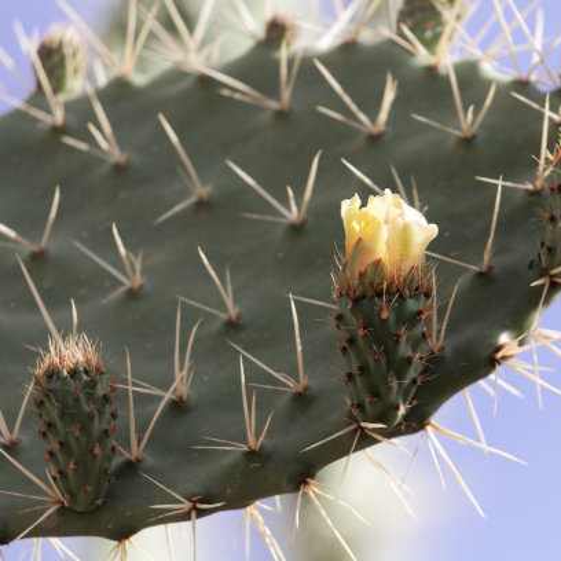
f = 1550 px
(1) What's the new growth on cactus at (x=384, y=305)'s width in mm?
Solution: ~26 millimetres
(2) Confirm or deny: the flower bud at (x=384, y=239) is wider than 38 millimetres.
Solution: No
(3) longest dimension the new growth on cactus at (x=384, y=305)
Report lengths in mm.
Solution: ~69 millimetres
(4) Tell me the distance from the camera to the new growth on cactus at (x=384, y=305). Report lengths in mm.
Solution: ~456 millimetres
